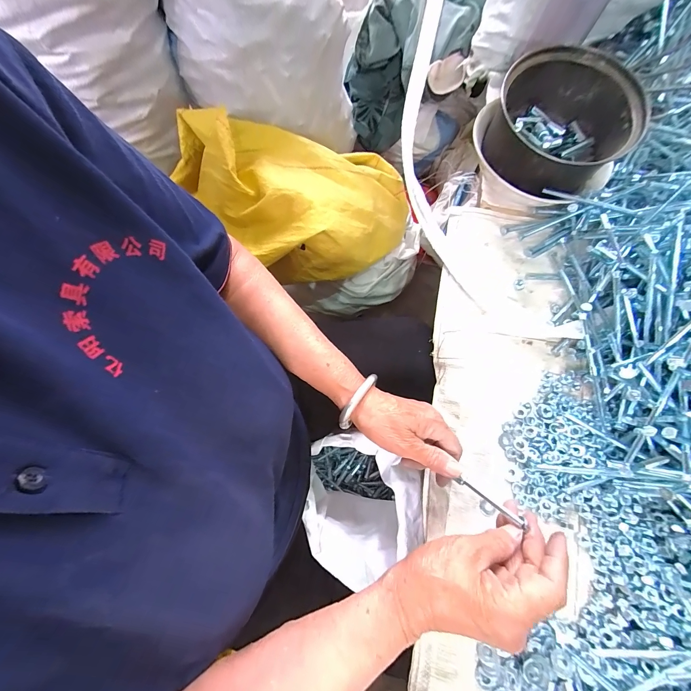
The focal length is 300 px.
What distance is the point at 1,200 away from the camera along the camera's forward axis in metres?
0.141

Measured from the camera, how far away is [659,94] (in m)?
0.446

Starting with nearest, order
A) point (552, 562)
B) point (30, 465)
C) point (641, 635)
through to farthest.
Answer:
point (30, 465)
point (552, 562)
point (641, 635)

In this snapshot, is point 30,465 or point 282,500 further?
point 282,500

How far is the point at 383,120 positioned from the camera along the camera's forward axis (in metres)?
0.670

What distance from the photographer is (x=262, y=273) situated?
0.342 meters

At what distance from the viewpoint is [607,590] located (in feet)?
1.033

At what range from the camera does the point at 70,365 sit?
6.09 inches

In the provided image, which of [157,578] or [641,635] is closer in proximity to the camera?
[157,578]

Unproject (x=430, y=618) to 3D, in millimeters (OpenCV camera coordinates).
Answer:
(64, 208, 230)

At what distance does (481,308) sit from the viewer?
40.4 centimetres

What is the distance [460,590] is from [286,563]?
0.327 metres

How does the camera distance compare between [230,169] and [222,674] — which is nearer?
[222,674]

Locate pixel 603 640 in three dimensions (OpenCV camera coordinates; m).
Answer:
(0.255, 0.291, 0.299)

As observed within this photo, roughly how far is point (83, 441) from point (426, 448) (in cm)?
26.5

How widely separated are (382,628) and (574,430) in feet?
0.969

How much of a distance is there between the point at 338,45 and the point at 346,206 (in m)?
0.226

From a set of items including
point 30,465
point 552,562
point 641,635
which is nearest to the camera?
point 30,465

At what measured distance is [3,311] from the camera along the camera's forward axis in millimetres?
135

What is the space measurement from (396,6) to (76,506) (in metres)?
0.841

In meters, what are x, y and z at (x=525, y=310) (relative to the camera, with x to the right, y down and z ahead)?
(0.243, -0.047, 0.408)

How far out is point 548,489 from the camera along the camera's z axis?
13.52 inches

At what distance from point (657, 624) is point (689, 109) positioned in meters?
0.692
